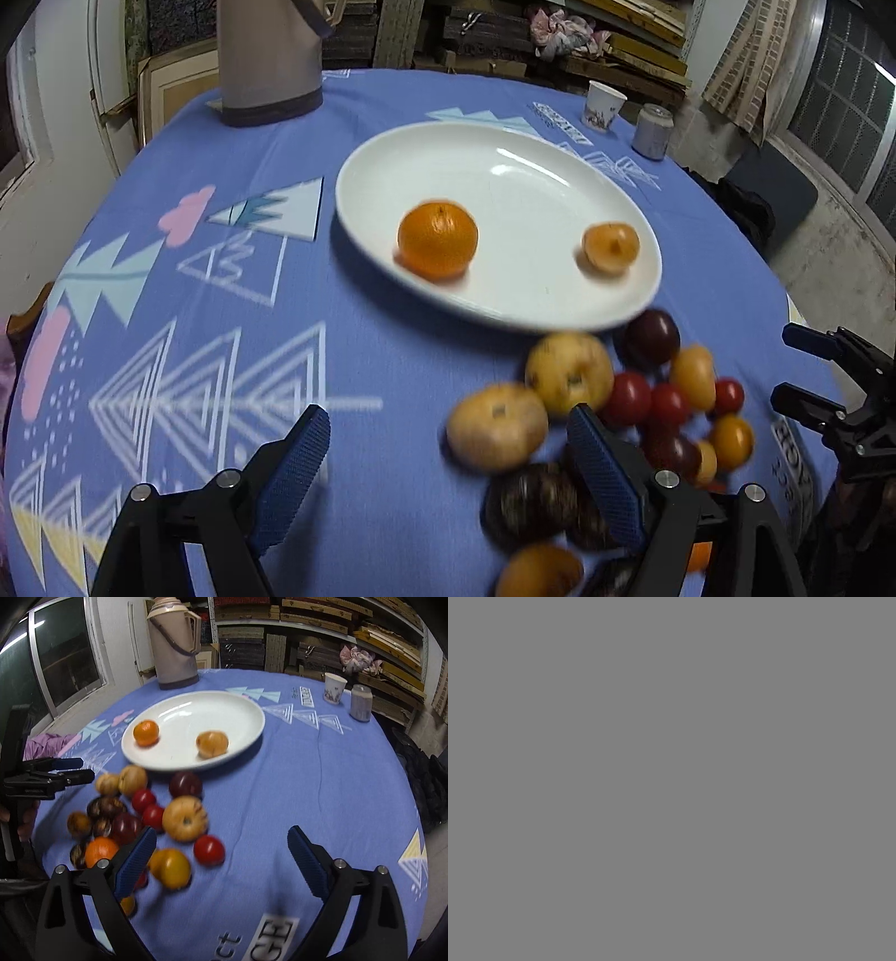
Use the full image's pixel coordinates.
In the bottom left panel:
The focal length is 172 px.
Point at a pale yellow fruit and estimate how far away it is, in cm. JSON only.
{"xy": [212, 743], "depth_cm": 21.9}
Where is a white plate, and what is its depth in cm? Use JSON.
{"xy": [213, 709], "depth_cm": 35.1}
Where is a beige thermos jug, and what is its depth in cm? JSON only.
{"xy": [175, 645], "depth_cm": 39.4}
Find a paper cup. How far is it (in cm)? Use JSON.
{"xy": [334, 688], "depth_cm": 35.5}
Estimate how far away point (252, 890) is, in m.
0.135
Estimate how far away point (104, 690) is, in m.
1.045
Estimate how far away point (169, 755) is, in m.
0.261
